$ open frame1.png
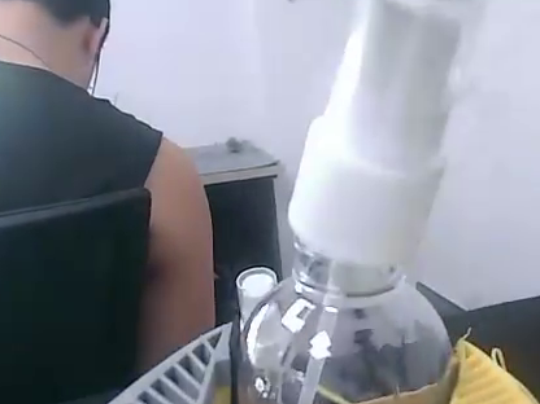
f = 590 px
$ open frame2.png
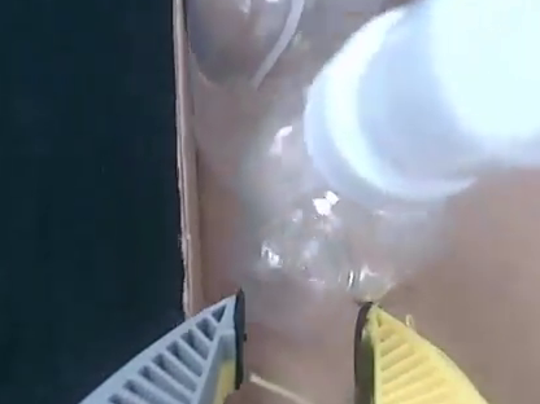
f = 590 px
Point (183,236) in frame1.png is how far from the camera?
Around 64.8 cm
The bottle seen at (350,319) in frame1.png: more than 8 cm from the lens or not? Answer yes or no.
Yes
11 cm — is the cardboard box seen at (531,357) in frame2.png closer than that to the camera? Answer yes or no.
No
